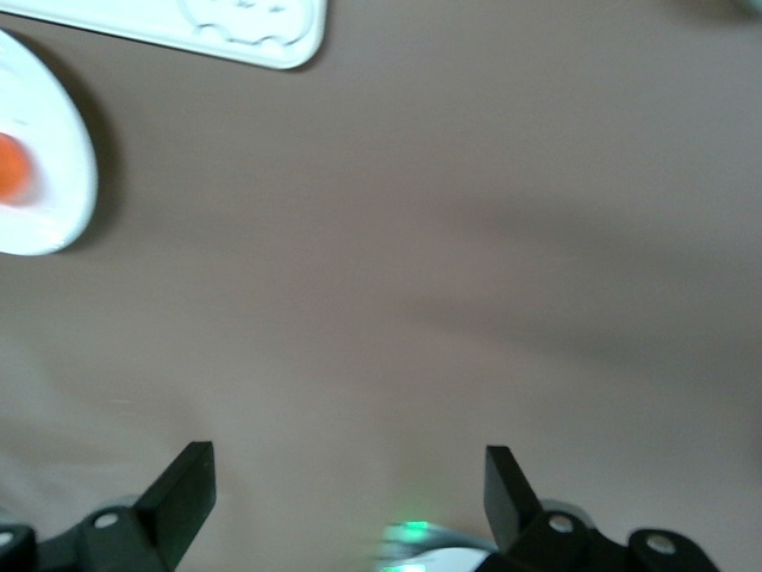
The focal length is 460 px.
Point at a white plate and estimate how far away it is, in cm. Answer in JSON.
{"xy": [43, 223], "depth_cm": 47.9}
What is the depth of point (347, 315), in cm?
50.6
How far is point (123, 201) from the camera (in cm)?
48.5
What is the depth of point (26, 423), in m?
0.65
